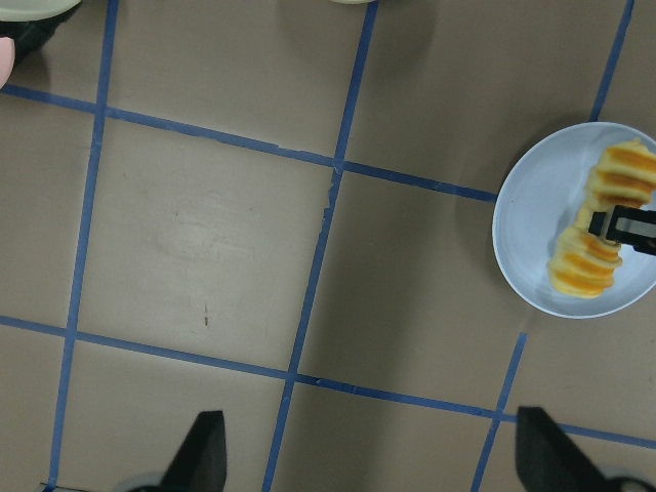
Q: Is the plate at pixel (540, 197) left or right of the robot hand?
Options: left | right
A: right
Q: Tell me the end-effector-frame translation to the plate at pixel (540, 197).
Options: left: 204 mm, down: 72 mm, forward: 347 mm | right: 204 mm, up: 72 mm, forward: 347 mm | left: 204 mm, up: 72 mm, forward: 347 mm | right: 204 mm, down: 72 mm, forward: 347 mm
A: right: 204 mm, up: 72 mm, forward: 347 mm
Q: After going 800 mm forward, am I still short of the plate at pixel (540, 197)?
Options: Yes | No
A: No
